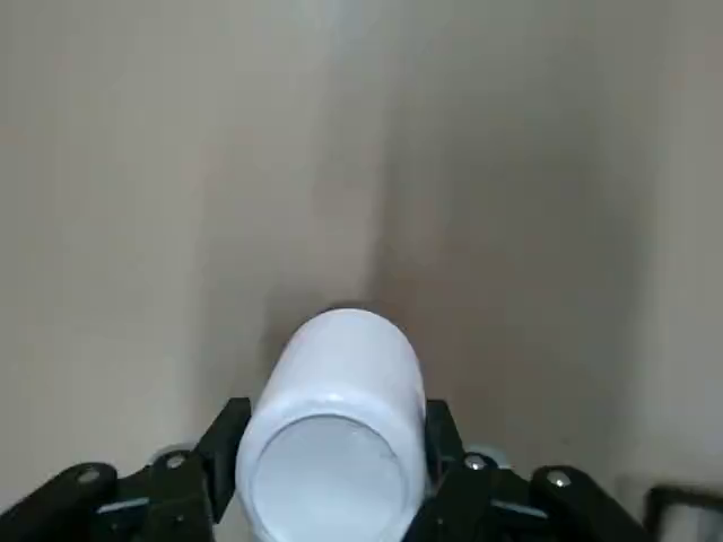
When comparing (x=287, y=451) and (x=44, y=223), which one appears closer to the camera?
(x=287, y=451)

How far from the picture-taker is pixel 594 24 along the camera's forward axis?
21.3 cm

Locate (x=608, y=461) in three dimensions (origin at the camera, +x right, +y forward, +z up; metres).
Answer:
(0.122, 0.217, -0.092)

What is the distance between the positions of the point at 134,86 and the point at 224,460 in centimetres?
19.4

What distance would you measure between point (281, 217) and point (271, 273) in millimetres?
29

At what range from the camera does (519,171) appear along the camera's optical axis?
0.707 ft

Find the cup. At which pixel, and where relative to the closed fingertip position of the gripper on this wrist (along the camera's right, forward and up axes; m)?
(331, 480), offset (-0.001, -0.029, -0.008)

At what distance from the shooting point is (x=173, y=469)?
102mm

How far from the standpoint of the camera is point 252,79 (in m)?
0.218

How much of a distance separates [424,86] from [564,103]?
6.9cm

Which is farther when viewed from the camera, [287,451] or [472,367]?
[472,367]

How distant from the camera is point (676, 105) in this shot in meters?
0.213

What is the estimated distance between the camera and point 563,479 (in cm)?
9.7

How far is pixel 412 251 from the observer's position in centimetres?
21.8

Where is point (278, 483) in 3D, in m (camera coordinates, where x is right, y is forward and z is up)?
(-0.025, 0.126, -0.060)

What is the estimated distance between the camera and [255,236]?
21.9 cm

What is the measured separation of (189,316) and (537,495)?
17.9 centimetres
